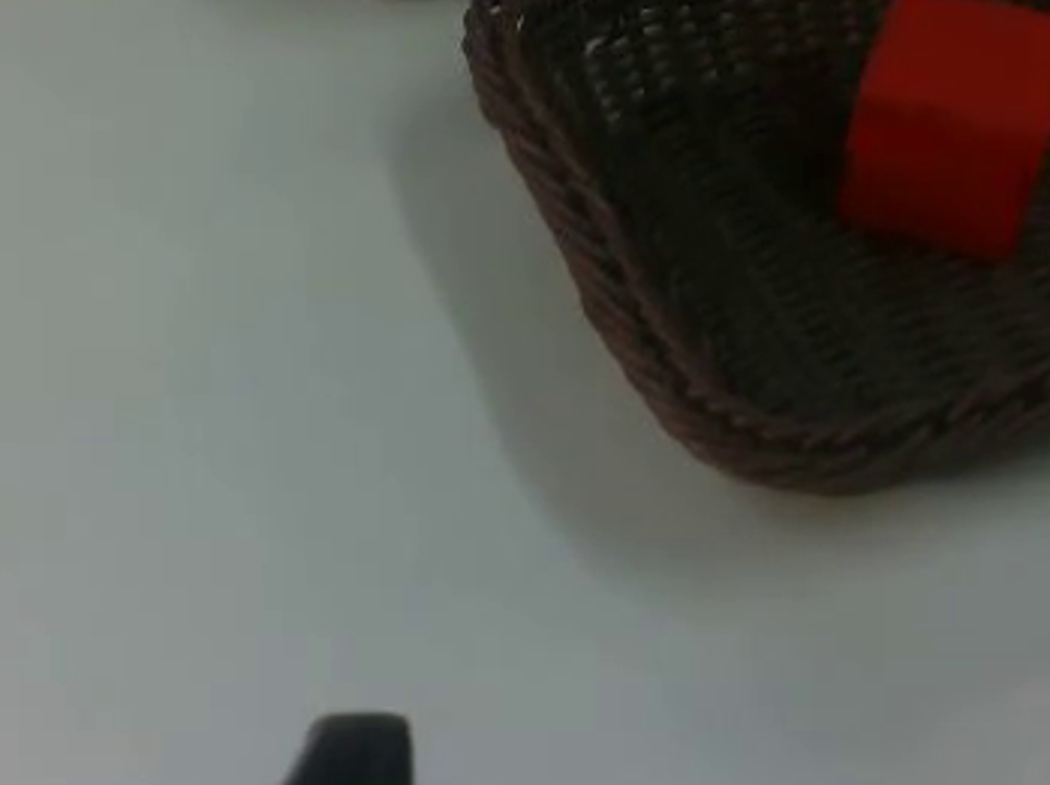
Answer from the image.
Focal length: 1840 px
**Verify: width of the solid red cube at (964, 88) > 3 cm? Answer yes or no.**
yes

**What's the distance to the solid red cube at (964, 88) from the camera position in cm?**
48

